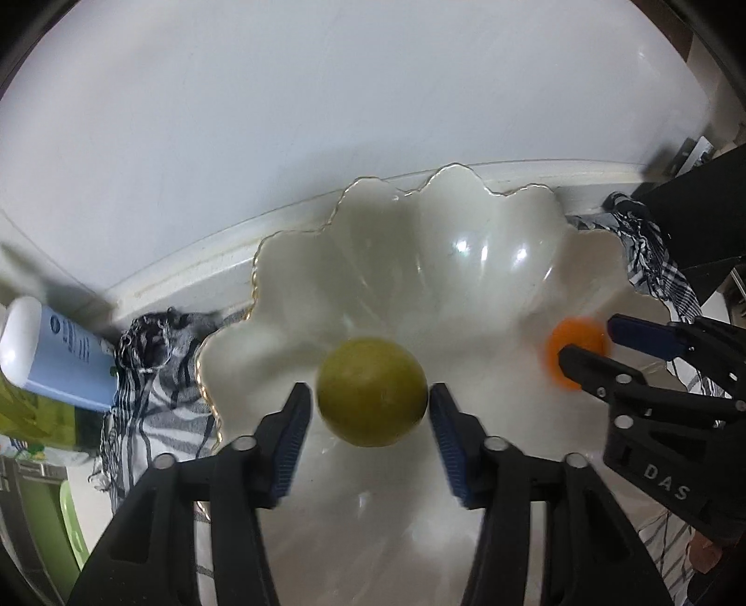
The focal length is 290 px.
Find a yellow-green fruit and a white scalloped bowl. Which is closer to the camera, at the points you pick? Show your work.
Yellow-green fruit: pixel (371, 386), depth ≈ 9.3 cm
White scalloped bowl: pixel (459, 272), depth ≈ 18.3 cm
Depths: 9.3 < 18.3
Answer: yellow-green fruit
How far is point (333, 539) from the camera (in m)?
0.119
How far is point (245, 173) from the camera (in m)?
0.131
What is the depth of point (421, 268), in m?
0.180
